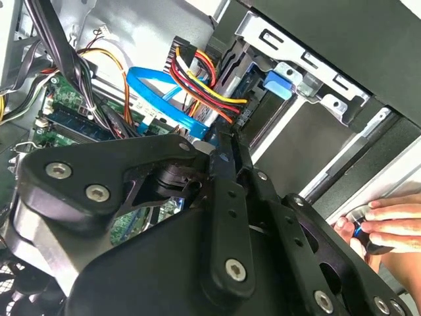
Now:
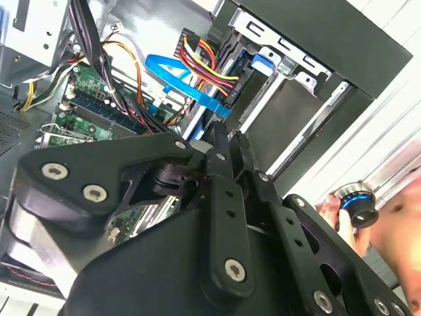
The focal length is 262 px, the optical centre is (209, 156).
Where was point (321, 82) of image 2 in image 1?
[355, 108]
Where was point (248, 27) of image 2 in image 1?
[262, 37]
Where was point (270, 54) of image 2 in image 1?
[289, 72]
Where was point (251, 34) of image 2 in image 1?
[265, 46]
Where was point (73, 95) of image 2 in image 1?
[51, 110]
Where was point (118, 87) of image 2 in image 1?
[101, 103]
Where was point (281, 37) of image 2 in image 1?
[305, 51]
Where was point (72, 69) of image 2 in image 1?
[50, 80]
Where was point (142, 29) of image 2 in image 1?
[130, 35]
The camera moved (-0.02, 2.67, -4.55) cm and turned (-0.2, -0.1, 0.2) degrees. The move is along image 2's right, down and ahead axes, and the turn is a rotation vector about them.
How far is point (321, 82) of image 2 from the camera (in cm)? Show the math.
In image 1: (355, 108)
Lens distortion: small
Corrected for the turn = (355, 108) rotated by (0.2, 0.1, -0.2) degrees = (356, 106)
Disparity in x = 356 - 321 = 35 px
Pixels from centre = 356 - 209 = 147 px
Depth = (focal length * move right - pixels from centre * move ahead) / disparity = (262 * (-0.02) - 147 * (-4.55)) / 35 = (-5.24 - (-668.85)) / 35 = 663.61 / 35 = 19.0 cm
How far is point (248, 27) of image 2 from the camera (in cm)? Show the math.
In image 1: (262, 37)
Lens distortion: small
Corrected for the turn = (262, 37) rotated by (0.2, 0.1, -0.2) degrees = (262, 36)
Disparity in x = 262 - 248 = 14 px
Pixels from centre = 262 - 209 = 53 px
Depth = (focal length * move right - pixels from centre * move ahead) / disparity = (262 * (-0.02) - 53 * (-4.55)) / 14 = (-5.24 - (-241.15)) / 14 = 235.91 / 14 = 16.9 cm
